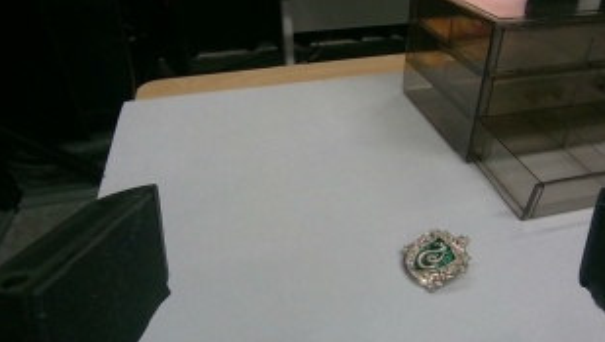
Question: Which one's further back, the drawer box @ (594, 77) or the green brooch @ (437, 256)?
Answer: the drawer box

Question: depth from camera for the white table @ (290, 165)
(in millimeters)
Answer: roughly 331 mm

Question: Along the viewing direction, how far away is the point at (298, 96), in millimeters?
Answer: roughly 426 mm

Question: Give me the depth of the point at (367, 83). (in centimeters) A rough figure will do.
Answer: roughly 44 cm

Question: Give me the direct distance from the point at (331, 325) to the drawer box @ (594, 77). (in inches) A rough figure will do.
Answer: roughly 10 in

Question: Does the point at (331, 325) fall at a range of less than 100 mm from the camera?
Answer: nope

